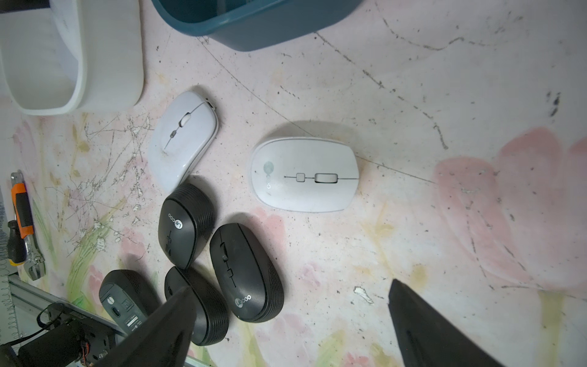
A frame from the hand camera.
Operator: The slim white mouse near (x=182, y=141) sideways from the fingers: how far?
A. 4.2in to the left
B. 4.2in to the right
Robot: A. 4.2in to the left
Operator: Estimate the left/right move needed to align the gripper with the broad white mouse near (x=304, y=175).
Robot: 0.4in to the right
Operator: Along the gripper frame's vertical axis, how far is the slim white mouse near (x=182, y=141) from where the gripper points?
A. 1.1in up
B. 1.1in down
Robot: A. 1.1in up
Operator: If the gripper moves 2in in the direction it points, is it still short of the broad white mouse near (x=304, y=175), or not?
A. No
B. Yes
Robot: B. Yes
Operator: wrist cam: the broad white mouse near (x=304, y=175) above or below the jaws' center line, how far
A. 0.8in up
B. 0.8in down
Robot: A. 0.8in up
